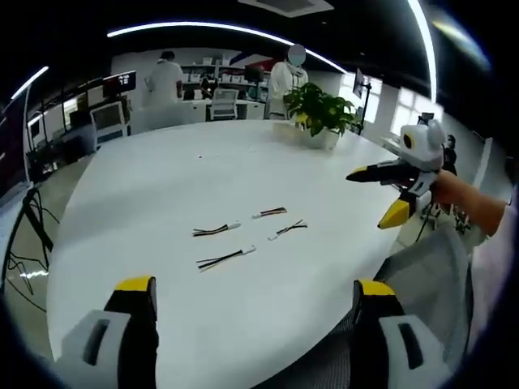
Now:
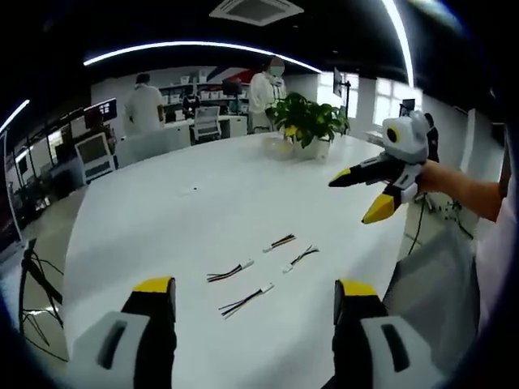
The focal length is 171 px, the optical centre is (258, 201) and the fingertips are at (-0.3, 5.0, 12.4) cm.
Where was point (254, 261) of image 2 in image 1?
[241, 224]
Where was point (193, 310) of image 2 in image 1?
[172, 260]
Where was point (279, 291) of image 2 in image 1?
[260, 254]
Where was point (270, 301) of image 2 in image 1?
[249, 262]
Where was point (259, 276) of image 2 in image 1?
[243, 238]
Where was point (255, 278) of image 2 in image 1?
[240, 239]
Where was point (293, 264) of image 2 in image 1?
[278, 234]
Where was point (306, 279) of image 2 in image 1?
[290, 250]
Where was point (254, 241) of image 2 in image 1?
[245, 207]
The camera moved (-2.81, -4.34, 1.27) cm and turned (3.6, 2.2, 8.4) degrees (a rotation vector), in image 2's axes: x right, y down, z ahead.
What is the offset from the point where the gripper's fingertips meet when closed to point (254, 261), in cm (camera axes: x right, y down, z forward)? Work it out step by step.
Match in image 1: (241, 224)
Lens distortion: too large to triangulate
Estimated depth ≈ 31.0 cm
Right of the camera ≈ -0.8 cm
Down from the camera ≈ 11.4 cm
Offset = (right, down, depth) - fingertips = (-0.8, 11.4, 31.0) - (-0.3, 5.0, 12.4) = (-0.5, 6.4, 18.6) cm
If I closed now, would that point be between the fingertips? no
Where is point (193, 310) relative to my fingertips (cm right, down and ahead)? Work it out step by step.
Match in image 1: (172, 260)
Lens distortion: too large to triangulate
Estimated depth ≈ 21.8 cm
Right of the camera ≈ -10.4 cm
Down from the camera ≈ 17.4 cm
Offset = (right, down, depth) - fingertips = (-10.4, 17.4, 21.8) - (-0.3, 5.0, 12.4) = (-10.1, 12.4, 9.4) cm
If I closed now, would that point be between the fingertips? no
